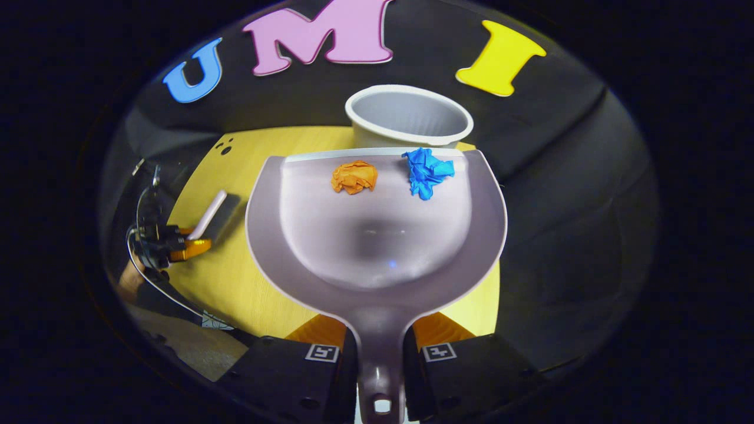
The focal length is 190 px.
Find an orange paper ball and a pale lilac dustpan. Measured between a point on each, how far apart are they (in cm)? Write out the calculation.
Orange paper ball: at (354, 176), depth ≈ 16.3 cm
Pale lilac dustpan: at (377, 248), depth ≈ 16.0 cm
Gap in the image plane ≈ 7.4 cm
Depth gap = 16.3 - 16.0 = 0.3 cm
Distance = √(gap in the image plane² + depth gap²) = √(7.4² + 0.3²) = 7.4 cm
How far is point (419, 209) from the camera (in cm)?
16.7
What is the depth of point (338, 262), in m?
0.154
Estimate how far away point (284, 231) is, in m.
0.160
